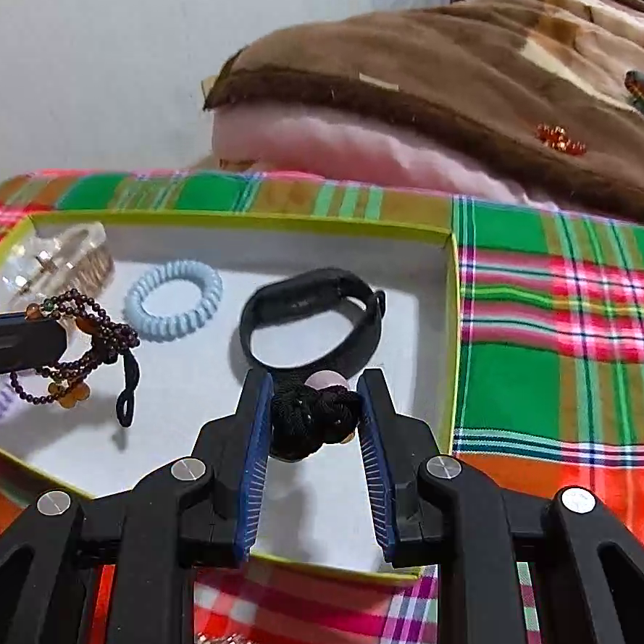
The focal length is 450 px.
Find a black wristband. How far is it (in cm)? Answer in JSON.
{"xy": [299, 297], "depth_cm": 20.6}
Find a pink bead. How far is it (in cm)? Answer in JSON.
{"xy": [323, 379], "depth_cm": 13.5}
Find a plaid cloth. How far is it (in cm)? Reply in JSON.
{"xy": [593, 375], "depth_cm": 16.8}
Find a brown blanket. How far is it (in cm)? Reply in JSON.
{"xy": [472, 74], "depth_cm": 40.9}
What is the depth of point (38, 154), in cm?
83.2
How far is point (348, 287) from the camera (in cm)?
20.6
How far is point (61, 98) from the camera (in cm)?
82.0
